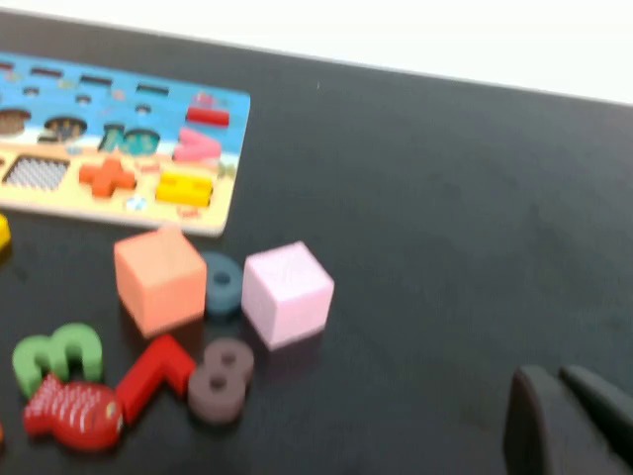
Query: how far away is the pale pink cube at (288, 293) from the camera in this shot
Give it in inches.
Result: 11.9 inches
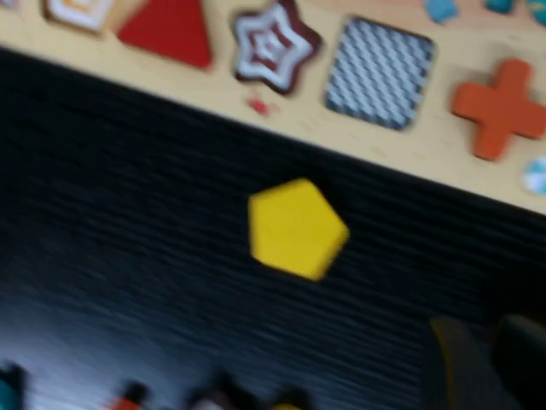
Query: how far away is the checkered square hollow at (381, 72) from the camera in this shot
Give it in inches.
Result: 7.4 inches
